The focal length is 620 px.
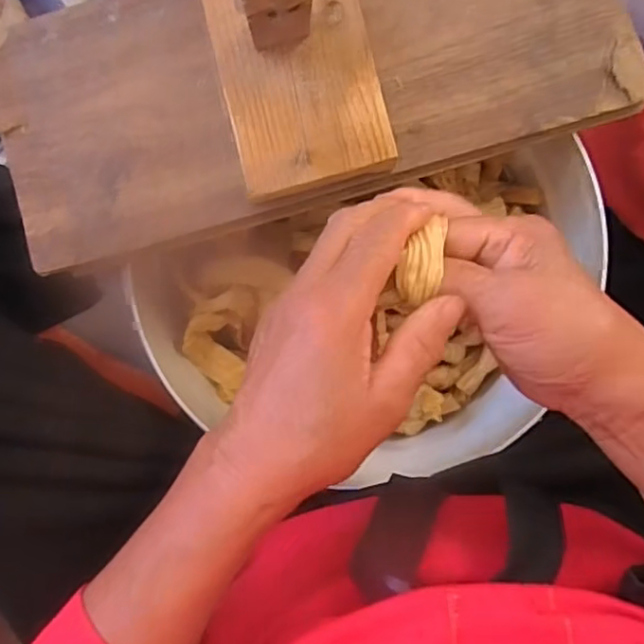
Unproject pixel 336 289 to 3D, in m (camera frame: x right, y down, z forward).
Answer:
(0.006, -0.014, 0.263)

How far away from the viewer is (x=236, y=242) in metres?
0.498

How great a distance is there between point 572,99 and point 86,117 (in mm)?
295

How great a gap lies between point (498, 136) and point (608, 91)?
0.230ft

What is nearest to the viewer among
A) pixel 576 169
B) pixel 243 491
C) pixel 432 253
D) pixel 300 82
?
pixel 243 491

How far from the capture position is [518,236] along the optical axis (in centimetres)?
28.3

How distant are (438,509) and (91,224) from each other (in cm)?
26.1

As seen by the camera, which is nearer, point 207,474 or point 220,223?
point 207,474

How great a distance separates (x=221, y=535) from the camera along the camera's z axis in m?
0.258

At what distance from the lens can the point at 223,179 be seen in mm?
374

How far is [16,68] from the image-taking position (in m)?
0.369

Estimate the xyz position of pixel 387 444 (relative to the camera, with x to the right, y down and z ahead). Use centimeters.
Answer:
(4.9, 9.2, 48.5)

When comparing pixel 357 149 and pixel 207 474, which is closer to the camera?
pixel 207 474

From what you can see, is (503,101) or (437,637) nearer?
(437,637)

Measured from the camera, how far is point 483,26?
0.370 metres

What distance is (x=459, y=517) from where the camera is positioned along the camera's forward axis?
0.341 m

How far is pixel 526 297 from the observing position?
267mm

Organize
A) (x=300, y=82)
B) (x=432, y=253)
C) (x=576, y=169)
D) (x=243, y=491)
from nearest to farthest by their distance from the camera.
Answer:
(x=243, y=491), (x=432, y=253), (x=300, y=82), (x=576, y=169)

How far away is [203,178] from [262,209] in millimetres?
42

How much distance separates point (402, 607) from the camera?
27.3 centimetres

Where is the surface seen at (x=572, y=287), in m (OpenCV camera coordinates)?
(0.105, -0.015, 0.269)

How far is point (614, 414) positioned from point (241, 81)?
0.846 feet

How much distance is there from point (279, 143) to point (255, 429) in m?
0.174
